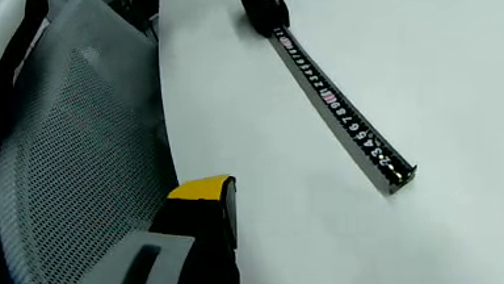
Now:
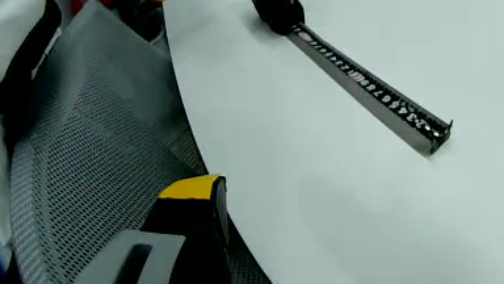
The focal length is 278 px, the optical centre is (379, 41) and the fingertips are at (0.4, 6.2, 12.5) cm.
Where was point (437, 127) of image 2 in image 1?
[400, 168]
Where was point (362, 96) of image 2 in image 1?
[331, 120]
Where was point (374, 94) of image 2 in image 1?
[343, 119]
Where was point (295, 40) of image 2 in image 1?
[276, 44]
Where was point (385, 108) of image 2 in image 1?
[350, 138]
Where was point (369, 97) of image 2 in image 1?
[337, 123]
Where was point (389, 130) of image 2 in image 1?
[353, 162]
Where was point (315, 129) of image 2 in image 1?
[280, 147]
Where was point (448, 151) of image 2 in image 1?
[410, 191]
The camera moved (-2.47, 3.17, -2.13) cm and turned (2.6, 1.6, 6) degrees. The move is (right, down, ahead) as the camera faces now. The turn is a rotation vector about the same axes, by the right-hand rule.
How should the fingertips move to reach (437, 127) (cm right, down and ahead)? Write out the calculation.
Same point in image 1: (400, 168)
Lens distortion: too large to triangulate
Depth ≈ 20.5 cm
Right of the camera ≈ 4.4 cm
Down from the camera ≈ 6.6 cm
From the fingertips = (right, down, depth) - fingertips = (4.4, 6.6, 20.5) - (0.4, 6.2, 12.5) = (4.0, 0.4, 8.0) cm
If I closed now, would that point be between the fingertips? no
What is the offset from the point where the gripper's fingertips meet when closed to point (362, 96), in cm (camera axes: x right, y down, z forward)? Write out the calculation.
Same point in image 1: (331, 120)
Lens distortion: small
With the camera's turn undone = (331, 120) rotated by (-2.6, -1.6, -6) degrees = (332, 139)
Shift in y = 139 - 96 = 43 px
Pixels from centre = 139 - 41 = 98 px
Depth = (focal length · move down - pixels from centre · move ahead) / shift = (278 · 3.17 - 98 · (-2.13)) / 43 = (881.26 - (-208.74)) / 43 = 1090 / 43 = 25.3 cm
Right of the camera = (x - centre x) · depth / focal length = (362 - 379) · 25.3 / 278 = -1.5 cm
Down from the camera = (y - centre y) · depth / focal length = (96 - 41) · 25.3 / 278 = 5.0 cm
From the fingertips = (right, down, depth) - fingertips = (-1.5, 5.0, 25.3) - (0.4, 6.2, 12.5) = (-1.9, -1.2, 12.8) cm
If I closed now, would that point be between the fingertips? no
